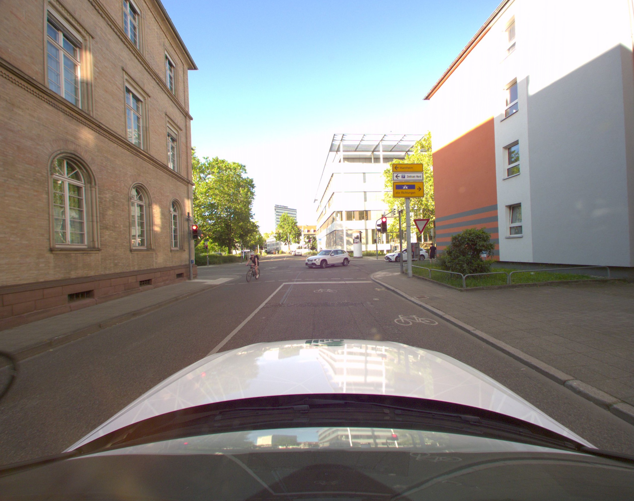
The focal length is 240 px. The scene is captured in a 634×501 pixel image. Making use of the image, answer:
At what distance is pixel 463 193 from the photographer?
1417 cm

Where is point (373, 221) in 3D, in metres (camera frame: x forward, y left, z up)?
(47.79, -10.41, 5.58)

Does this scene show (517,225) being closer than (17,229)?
No

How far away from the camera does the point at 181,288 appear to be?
10827mm

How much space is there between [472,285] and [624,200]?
5097 millimetres

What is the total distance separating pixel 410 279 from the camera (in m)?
10.6

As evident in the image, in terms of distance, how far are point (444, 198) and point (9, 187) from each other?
18.8m

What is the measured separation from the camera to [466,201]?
1399 cm

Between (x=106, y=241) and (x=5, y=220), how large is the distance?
2863mm

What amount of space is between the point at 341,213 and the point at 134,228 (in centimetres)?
4421

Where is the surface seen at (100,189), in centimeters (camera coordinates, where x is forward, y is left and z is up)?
(809, 752, 199)

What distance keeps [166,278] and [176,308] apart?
544 cm

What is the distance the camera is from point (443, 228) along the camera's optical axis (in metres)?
16.3

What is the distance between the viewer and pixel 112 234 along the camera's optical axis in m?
8.50

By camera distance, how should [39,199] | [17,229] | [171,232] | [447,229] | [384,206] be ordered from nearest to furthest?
[17,229] < [39,199] < [171,232] < [447,229] < [384,206]

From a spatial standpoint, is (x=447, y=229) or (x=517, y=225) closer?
(x=517, y=225)

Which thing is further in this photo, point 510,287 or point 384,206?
point 384,206

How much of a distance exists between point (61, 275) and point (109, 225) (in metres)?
2.38

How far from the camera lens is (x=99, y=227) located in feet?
26.1

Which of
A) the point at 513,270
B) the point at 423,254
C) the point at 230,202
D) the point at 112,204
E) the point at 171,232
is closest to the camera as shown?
the point at 112,204

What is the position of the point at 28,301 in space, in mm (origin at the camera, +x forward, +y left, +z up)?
(5640, 6977, -1244)

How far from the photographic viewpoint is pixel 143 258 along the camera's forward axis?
10.1 meters

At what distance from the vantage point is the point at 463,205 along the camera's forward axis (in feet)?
46.6
